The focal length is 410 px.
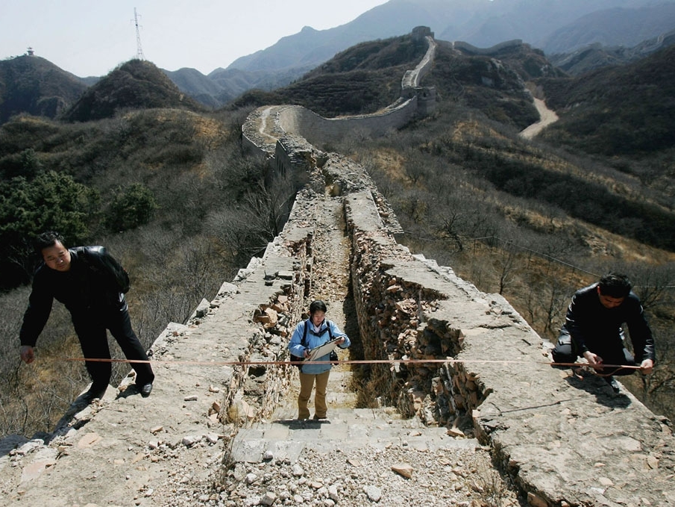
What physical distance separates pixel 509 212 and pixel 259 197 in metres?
14.5

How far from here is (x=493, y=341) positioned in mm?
4252

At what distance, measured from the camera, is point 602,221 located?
84.7 ft

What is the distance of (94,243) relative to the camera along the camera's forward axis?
17.6 m

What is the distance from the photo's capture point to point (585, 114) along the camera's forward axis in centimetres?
4751

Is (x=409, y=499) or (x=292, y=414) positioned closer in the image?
(x=409, y=499)

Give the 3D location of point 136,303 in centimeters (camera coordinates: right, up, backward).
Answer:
(-555, -137, -1115)

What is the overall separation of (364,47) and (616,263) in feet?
225

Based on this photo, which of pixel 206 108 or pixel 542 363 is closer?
pixel 542 363

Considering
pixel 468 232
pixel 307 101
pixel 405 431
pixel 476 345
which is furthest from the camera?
pixel 307 101

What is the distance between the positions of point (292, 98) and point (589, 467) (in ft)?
173

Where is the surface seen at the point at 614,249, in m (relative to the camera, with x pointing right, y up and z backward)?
(14.37, 0.20, -21.16)

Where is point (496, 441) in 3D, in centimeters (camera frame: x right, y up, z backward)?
(116, -137, -297)

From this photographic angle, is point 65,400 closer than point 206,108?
Yes

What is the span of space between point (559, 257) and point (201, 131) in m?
24.1

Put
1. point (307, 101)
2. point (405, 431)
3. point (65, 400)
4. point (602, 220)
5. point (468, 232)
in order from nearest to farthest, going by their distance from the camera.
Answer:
point (405, 431) < point (65, 400) < point (468, 232) < point (602, 220) < point (307, 101)

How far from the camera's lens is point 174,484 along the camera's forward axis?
2.70 meters

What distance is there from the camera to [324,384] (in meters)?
4.16

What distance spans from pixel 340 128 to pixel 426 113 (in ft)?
42.8

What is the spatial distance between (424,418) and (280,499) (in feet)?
6.31

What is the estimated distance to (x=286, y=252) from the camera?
25.3ft

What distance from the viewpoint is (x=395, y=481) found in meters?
2.72

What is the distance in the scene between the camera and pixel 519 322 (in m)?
4.72
